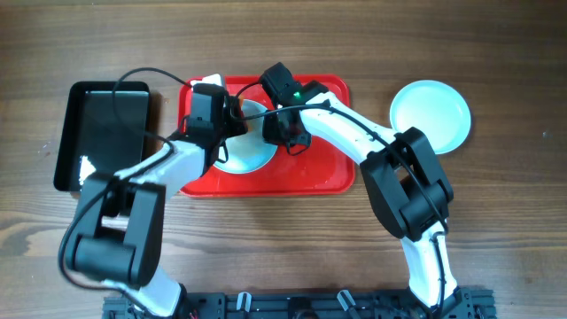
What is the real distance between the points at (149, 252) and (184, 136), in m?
0.258
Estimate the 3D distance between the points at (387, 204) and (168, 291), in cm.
37.5
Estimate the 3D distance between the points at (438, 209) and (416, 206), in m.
0.042
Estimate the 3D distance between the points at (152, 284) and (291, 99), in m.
0.354
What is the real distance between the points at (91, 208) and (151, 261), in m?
0.092
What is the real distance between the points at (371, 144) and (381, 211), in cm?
9.2
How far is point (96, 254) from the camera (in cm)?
45.5
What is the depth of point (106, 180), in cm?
47.3
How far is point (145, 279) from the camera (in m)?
0.474
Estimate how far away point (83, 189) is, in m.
0.466
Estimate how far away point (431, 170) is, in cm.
52.1
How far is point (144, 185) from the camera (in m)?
0.476
